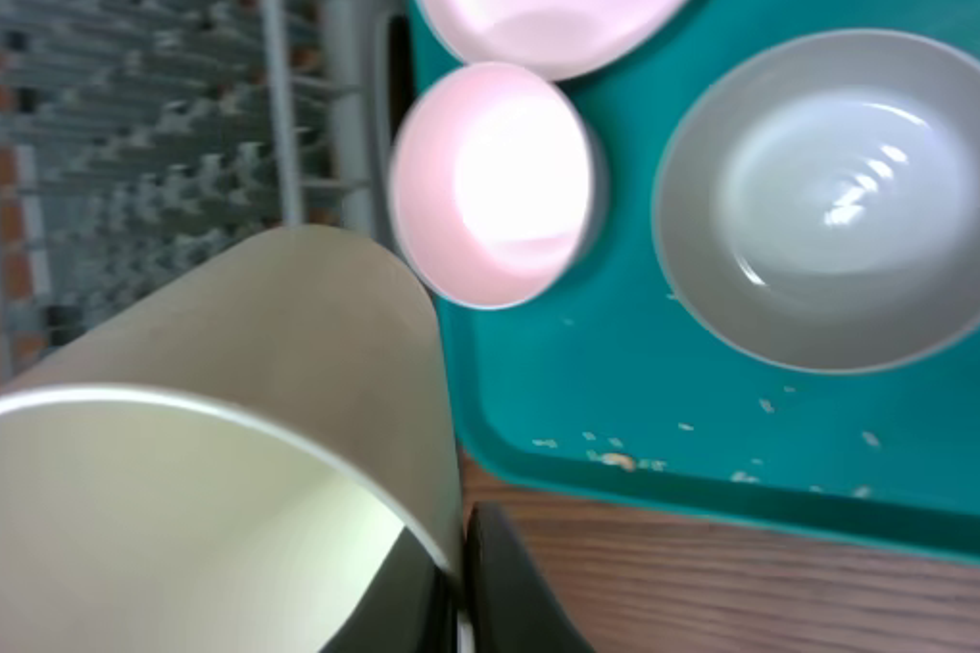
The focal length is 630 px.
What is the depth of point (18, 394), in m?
0.065
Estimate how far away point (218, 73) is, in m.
0.463
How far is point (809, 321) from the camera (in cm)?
25.9
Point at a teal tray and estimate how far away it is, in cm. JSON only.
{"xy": [913, 459], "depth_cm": 25.2}
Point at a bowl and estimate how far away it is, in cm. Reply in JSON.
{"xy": [854, 185], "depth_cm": 25.0}
